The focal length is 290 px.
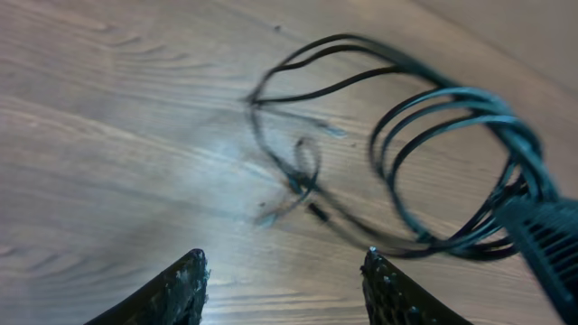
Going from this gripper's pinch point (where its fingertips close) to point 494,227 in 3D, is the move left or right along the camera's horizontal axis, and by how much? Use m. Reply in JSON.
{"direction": "right", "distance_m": 0.123}

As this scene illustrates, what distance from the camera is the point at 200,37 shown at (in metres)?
0.406

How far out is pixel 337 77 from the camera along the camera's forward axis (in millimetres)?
475

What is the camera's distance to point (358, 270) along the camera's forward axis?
1.541 ft

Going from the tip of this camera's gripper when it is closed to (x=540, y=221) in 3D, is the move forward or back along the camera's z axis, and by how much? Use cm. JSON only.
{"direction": "forward", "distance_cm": 6.2}

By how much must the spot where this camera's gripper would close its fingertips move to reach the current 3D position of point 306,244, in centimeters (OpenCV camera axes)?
(2.6, 8.9, 34.6)

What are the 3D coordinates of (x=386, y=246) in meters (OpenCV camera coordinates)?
(0.160, 0.139, 0.489)

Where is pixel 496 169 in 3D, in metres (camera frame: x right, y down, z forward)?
(0.416, 0.013, 0.586)

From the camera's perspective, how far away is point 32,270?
0.330 metres

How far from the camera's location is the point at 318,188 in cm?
45.3

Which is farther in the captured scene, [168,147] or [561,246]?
[168,147]

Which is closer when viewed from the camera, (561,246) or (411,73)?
(561,246)

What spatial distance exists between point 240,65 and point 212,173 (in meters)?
0.160

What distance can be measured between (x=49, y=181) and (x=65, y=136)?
0.182 feet

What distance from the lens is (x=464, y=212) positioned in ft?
1.809

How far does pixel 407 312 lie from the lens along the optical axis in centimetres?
6.3

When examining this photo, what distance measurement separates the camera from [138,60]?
1.239 ft

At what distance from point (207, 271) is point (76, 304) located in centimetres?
15.1

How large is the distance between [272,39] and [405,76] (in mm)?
247

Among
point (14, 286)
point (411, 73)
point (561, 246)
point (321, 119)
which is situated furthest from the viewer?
point (411, 73)

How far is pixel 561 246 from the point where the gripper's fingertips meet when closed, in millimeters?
160

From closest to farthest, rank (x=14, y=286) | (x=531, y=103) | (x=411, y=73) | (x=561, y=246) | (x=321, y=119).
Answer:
1. (x=561, y=246)
2. (x=14, y=286)
3. (x=321, y=119)
4. (x=411, y=73)
5. (x=531, y=103)

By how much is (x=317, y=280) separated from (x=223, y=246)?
0.154 metres

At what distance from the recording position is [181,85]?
393mm

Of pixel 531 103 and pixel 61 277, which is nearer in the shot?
pixel 61 277

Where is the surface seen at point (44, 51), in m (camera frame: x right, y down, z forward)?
(-0.291, -0.131, 0.344)
